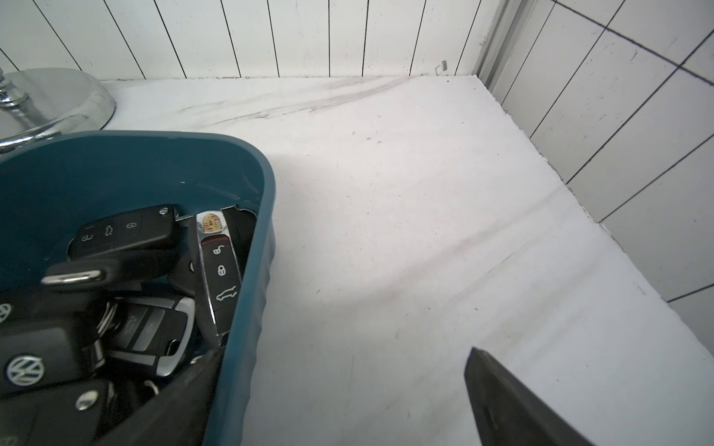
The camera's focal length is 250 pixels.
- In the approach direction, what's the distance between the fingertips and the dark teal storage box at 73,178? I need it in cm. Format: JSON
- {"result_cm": 9.6}
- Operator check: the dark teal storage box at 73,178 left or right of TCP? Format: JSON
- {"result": "left"}
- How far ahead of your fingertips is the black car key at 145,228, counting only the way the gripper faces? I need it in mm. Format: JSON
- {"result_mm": 92}
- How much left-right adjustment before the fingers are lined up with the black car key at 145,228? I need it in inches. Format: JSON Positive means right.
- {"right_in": -5.6}
